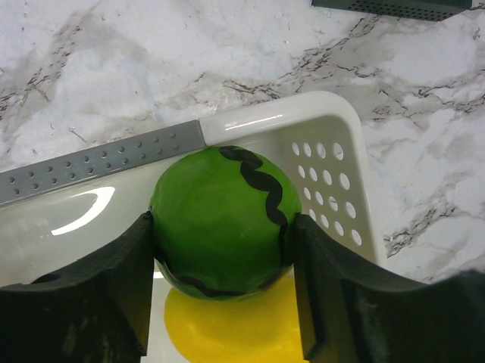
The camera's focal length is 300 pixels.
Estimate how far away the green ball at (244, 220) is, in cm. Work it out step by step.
Actual size ≈ 5.8 cm
Opposite edges: (154, 230), (295, 215)
Size in the image = √((295 - 154)² + (230 - 215)²) = 142 px
Distance from the camera = focal length × actual size / size in the image = 300 × 5.8 / 142 = 12.3 cm
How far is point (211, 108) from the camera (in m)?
0.192
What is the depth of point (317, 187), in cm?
17.2
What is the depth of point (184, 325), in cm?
15.9
